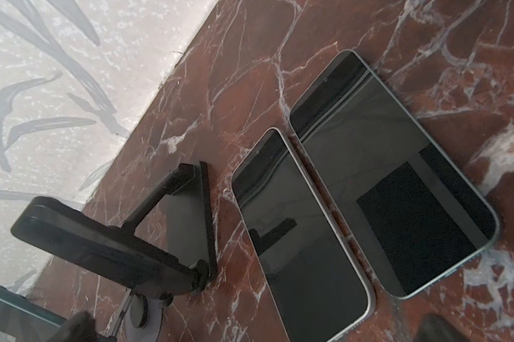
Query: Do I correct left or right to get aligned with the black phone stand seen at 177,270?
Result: left
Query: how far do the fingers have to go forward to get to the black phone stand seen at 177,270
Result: 148 mm
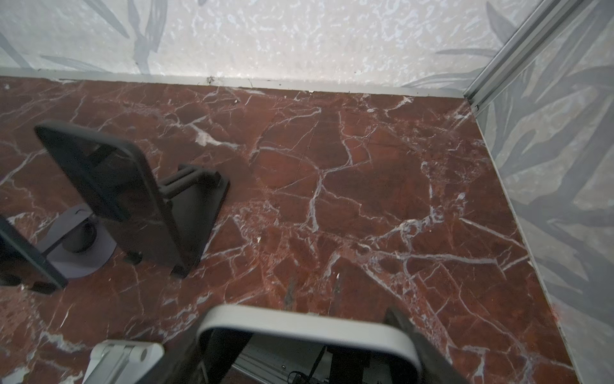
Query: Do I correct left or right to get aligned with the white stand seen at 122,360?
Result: left
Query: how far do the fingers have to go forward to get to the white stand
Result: 47 mm
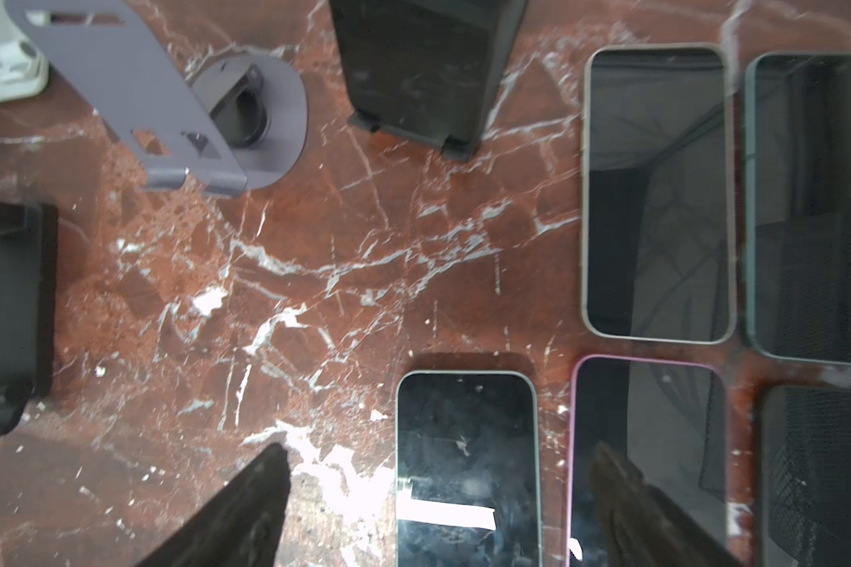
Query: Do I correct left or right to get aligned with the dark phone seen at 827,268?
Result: right
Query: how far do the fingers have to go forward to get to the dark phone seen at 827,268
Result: 86 mm
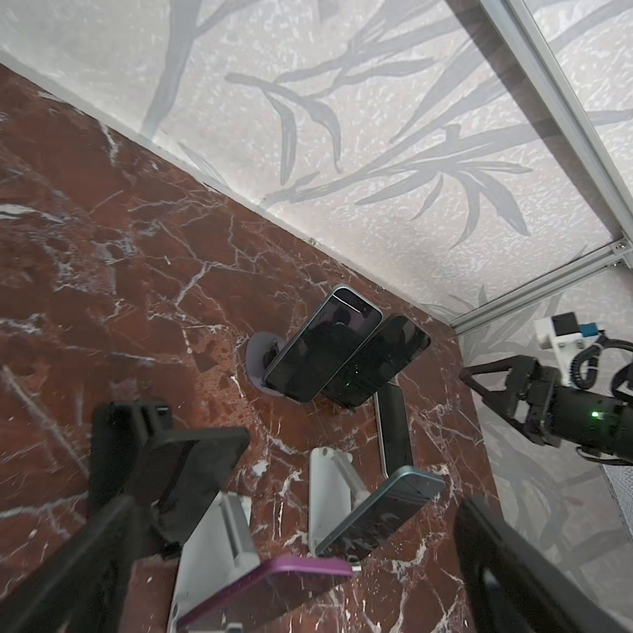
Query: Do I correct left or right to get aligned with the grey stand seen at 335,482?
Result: right
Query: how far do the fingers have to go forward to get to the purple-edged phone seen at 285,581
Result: 73 mm
